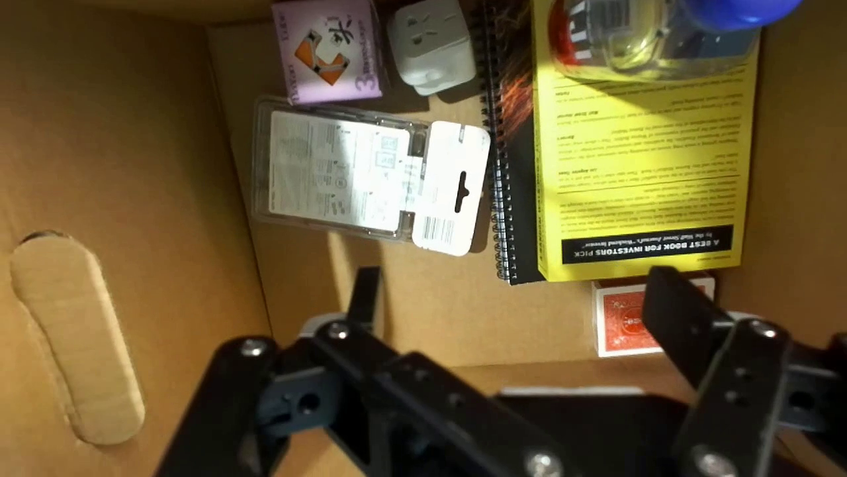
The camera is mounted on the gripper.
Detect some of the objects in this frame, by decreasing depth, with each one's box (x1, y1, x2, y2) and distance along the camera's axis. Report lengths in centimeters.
red playing card box: [592, 274, 715, 357]; 40.7 cm
clear plastic package: [253, 97, 490, 255]; 36.9 cm
black spiral notebook: [475, 0, 545, 285]; 34.3 cm
yellow book: [533, 0, 758, 282]; 34.1 cm
white power adapter: [386, 0, 476, 96]; 30.8 cm
purple tape box: [272, 0, 382, 104]; 30.3 cm
cardboard box: [0, 0, 847, 476]; 27.0 cm
clear plastic bottle: [548, 0, 802, 81]; 20.0 cm

